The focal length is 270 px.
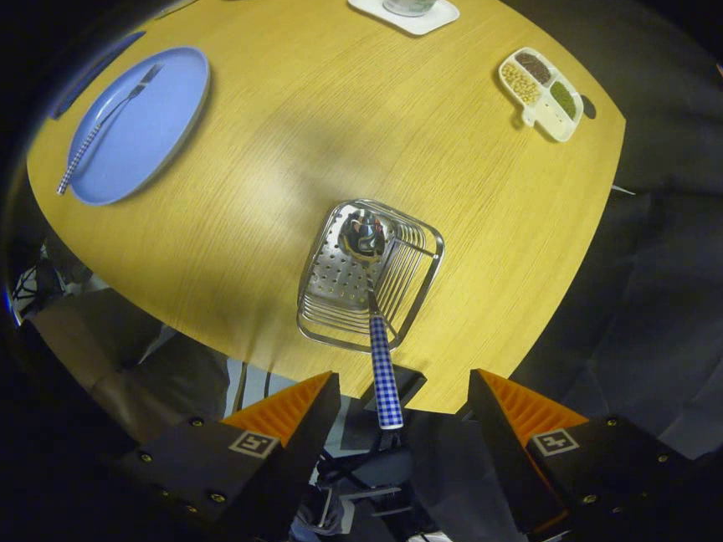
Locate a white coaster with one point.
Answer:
[415,24]

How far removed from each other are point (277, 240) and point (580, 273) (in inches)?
25.01

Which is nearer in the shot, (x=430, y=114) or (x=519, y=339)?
(x=430, y=114)

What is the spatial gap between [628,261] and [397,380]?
555mm

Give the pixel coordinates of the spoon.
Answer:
[378,326]

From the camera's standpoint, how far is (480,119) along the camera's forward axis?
0.251m

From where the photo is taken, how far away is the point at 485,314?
320 mm

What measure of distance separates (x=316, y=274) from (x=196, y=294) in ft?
0.447

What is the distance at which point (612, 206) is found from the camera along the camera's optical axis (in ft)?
1.395

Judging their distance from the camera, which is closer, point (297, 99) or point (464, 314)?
point (297, 99)

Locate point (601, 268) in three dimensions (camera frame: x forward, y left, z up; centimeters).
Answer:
(44.0, -52.9, 0.7)

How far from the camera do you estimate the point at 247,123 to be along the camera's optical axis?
0.715 ft

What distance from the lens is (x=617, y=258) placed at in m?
0.406

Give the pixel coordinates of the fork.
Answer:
(92, 135)

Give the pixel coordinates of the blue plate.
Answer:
(155, 138)

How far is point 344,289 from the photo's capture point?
278mm

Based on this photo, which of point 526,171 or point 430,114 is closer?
point 430,114

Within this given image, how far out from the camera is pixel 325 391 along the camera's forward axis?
130 mm

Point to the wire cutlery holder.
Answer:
(340, 278)

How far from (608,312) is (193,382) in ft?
2.788

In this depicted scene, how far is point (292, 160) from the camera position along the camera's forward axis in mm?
238

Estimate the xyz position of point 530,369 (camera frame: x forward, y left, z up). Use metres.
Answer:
(0.561, -0.421, -0.295)
